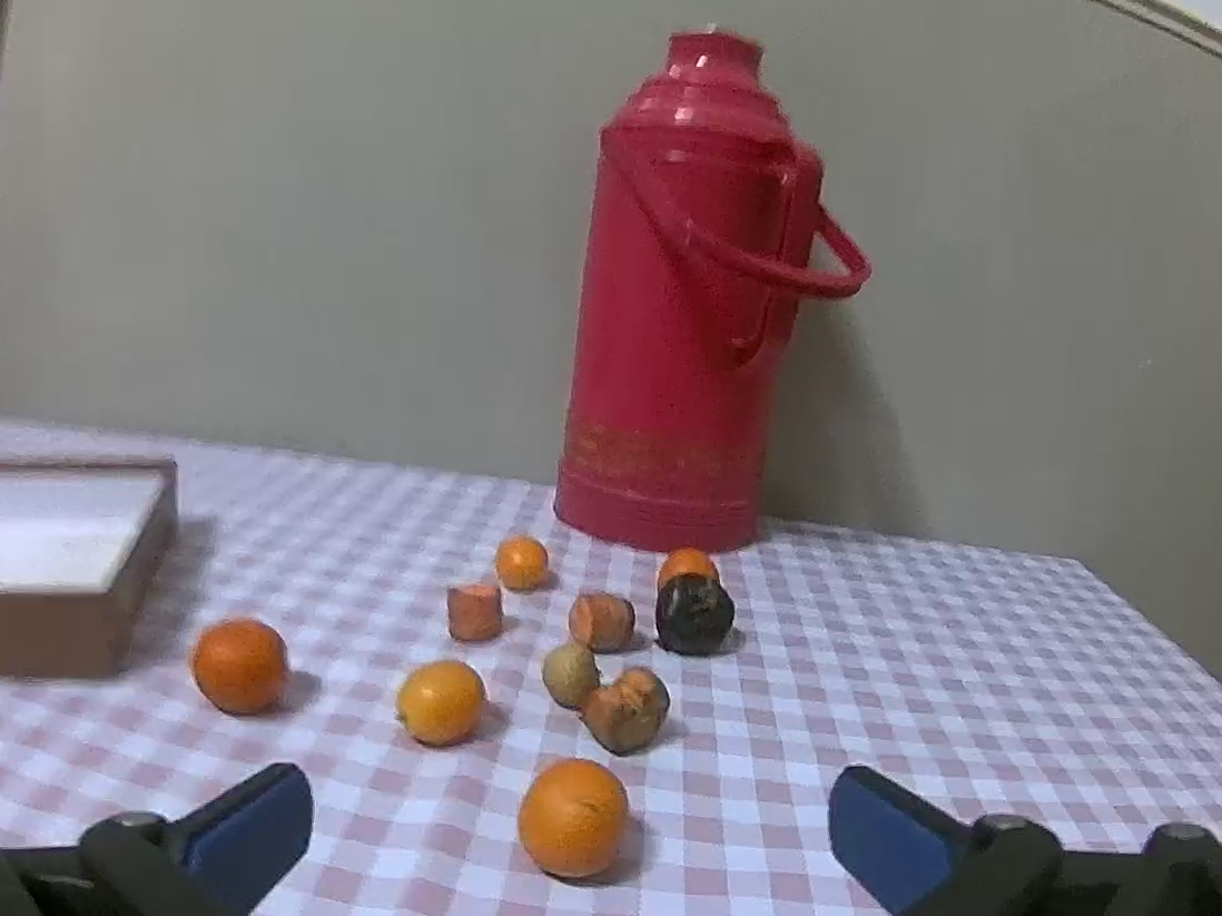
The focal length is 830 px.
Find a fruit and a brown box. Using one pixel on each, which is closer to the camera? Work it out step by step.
Fruit: at (573, 818), depth ≈ 25.0 cm
Brown box: at (23, 567), depth ≈ 41.5 cm
Compare the depths: 25.0 < 41.5
Closer to the camera: fruit
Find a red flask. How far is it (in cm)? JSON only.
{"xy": [703, 219], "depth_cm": 49.0}
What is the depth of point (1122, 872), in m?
0.08
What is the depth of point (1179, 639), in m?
0.70
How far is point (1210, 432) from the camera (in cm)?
63.0
